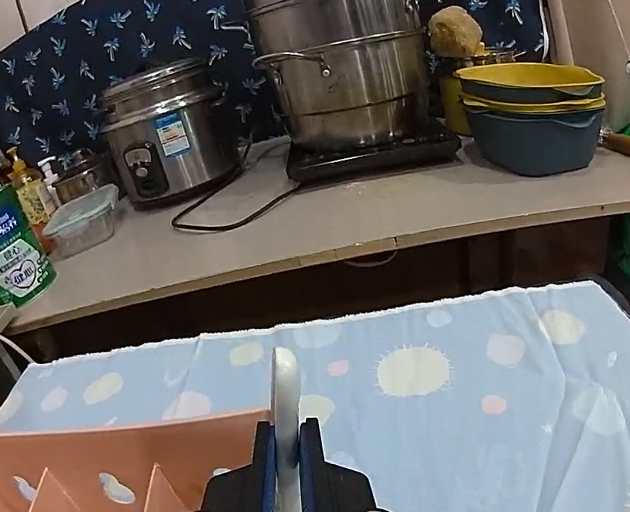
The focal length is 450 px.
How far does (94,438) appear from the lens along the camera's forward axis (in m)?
0.163

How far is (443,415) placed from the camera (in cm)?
30.6

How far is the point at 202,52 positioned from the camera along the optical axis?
0.960 m

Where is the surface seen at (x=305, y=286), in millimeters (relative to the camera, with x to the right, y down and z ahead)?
(-13, 42, 635)

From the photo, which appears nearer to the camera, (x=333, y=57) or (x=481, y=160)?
(x=333, y=57)

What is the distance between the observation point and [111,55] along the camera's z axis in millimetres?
946

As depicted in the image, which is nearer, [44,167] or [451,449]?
[451,449]

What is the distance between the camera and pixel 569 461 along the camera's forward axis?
24.5 cm

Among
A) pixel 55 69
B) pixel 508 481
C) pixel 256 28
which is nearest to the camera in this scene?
pixel 508 481

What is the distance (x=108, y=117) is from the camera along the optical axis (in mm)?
773

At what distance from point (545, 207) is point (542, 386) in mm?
288

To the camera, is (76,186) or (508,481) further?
(76,186)

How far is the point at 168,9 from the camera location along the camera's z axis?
0.898m

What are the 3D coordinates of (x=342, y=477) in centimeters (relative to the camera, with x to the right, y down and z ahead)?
(0.6, 4.6, 8.7)

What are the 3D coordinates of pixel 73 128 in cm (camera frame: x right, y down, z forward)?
(-63.0, -36.1, 105.0)

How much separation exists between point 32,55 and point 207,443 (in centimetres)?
118.8

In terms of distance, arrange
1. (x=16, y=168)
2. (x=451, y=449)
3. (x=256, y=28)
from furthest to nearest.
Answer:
1. (x=16, y=168)
2. (x=256, y=28)
3. (x=451, y=449)

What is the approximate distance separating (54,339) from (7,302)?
11.1 cm

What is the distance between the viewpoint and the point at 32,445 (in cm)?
16.6

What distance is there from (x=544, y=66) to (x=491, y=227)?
14.96 inches

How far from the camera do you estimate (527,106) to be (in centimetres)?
53.8

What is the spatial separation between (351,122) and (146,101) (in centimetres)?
36.8

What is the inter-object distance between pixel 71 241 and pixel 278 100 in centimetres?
44.0
